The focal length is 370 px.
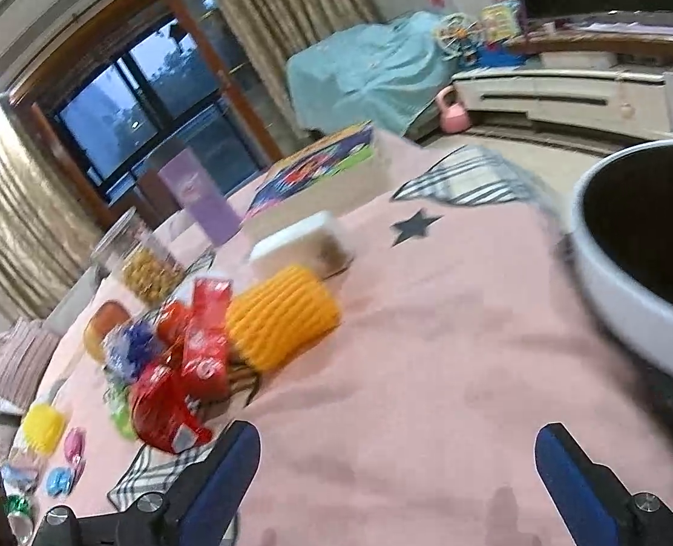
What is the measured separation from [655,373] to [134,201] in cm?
430.8

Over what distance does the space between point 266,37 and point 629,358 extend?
2803mm

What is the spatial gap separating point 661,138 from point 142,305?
1.519 m

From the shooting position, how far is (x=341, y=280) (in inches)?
12.15

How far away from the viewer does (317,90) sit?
2.124 m

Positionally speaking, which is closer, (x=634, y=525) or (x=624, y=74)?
(x=634, y=525)

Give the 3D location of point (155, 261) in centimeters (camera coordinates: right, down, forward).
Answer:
(-29.0, -2.6, 54.8)

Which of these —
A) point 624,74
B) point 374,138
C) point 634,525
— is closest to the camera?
point 634,525

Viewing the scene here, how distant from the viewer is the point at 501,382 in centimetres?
15.8

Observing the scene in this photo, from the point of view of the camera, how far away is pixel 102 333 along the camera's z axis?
46.4 cm

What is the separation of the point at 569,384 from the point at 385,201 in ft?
0.911

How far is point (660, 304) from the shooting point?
9.8cm

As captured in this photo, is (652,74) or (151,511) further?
(652,74)

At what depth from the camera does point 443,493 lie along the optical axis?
133 millimetres

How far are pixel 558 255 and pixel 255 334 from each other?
0.646 feet

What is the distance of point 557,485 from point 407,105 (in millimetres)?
1950

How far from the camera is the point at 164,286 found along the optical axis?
558 millimetres

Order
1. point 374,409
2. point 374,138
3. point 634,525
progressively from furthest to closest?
point 374,138 > point 374,409 > point 634,525

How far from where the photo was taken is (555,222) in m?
0.226

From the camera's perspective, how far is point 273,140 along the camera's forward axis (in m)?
2.752

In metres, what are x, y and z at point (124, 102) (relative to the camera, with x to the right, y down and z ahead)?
(-2.352, -1.899, 3.271)

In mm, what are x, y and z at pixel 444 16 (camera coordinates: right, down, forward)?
(523, -1469, 1669)

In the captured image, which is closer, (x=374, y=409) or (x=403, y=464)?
(x=403, y=464)
